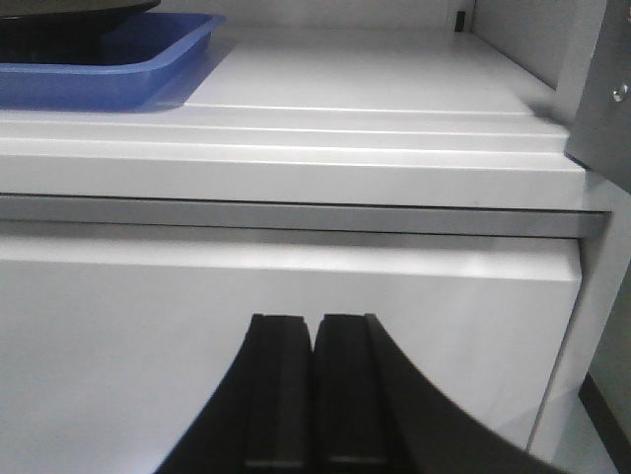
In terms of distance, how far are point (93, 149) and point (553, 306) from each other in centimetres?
28.4

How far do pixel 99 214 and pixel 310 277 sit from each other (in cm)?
12.7

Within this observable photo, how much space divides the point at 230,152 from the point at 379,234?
9.9cm

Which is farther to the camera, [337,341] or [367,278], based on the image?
[367,278]

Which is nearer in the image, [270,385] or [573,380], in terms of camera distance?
[270,385]

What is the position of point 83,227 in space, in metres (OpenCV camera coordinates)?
(-0.137, 0.004, 0.293)

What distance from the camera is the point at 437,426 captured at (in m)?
0.074

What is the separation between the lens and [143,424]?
358mm

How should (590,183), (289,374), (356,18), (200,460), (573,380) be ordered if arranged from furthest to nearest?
(356,18)
(573,380)
(590,183)
(289,374)
(200,460)

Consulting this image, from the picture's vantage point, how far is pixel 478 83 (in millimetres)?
405

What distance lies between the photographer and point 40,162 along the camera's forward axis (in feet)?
0.876

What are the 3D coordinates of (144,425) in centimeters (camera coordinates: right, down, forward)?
(-12.3, 14.7, 35.9)

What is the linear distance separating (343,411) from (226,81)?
0.350 m

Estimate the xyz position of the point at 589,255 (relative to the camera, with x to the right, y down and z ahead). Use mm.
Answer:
(161, 20, 291)

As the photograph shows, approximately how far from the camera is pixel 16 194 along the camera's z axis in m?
0.279

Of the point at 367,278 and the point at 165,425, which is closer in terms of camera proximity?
the point at 367,278

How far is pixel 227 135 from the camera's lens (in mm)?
289

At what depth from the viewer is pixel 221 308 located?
12.12 inches

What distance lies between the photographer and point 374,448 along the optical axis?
7.7cm

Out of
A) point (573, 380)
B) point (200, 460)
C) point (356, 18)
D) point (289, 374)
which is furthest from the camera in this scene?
point (356, 18)

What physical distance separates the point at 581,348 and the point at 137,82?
323mm

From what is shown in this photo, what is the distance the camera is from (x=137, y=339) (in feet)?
1.052

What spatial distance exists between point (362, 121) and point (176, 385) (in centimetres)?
21.8
